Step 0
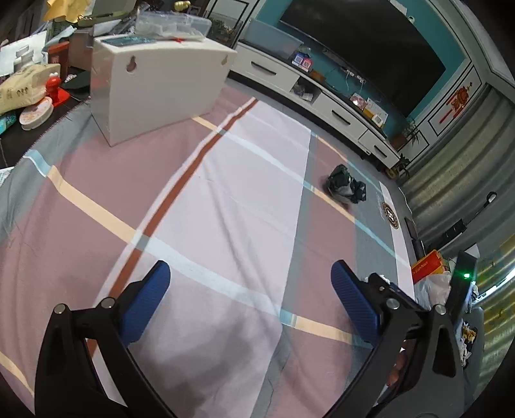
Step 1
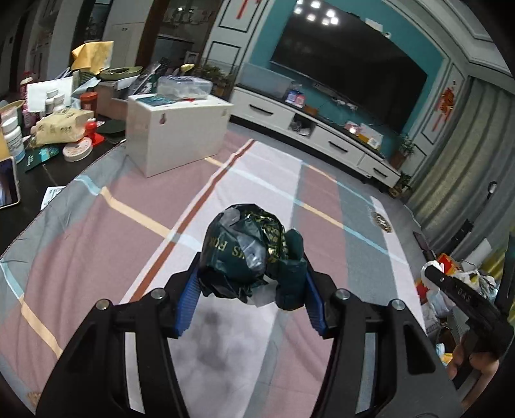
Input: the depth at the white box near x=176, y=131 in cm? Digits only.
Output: 28.6
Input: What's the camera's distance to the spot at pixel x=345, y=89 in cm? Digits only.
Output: 162.0
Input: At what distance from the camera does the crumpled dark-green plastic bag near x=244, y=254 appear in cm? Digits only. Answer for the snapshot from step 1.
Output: 9.2
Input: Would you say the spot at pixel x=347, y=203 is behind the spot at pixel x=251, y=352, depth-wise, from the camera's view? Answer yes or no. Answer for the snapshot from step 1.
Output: yes
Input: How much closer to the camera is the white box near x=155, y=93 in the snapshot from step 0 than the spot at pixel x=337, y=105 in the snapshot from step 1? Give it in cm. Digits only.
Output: 157.6
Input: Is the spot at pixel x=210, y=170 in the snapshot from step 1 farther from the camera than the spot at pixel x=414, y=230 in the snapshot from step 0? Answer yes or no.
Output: no
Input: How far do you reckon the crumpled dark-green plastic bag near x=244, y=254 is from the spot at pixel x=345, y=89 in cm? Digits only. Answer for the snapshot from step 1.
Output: 221.5
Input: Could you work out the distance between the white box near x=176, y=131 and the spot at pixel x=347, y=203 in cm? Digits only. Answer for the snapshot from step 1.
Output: 43.7
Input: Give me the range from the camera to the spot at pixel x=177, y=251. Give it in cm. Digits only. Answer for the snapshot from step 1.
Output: 22.5
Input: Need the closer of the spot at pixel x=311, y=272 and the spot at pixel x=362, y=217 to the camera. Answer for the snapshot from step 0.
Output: spot at pixel x=311, y=272
